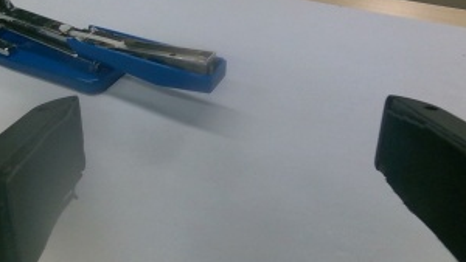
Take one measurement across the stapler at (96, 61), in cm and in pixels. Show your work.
Actual size ≈ 4.8 cm
Opposite edges: (89, 92), (106, 27)
Size in pixels = √((106 - 89)² + (92 - 27)²) = 67 px
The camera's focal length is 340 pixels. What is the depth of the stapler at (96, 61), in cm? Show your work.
Depth = focal length × actual size / size in pixels = 340 × 4.8 / 67 = 24.4 cm
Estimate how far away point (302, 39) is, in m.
0.292
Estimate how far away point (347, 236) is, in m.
0.154
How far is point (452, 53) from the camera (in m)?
0.270
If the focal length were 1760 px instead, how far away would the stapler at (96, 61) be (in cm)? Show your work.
Depth = focal length × actual size / size in pixels = 1760 × 4.8 / 67 = 126.1 cm
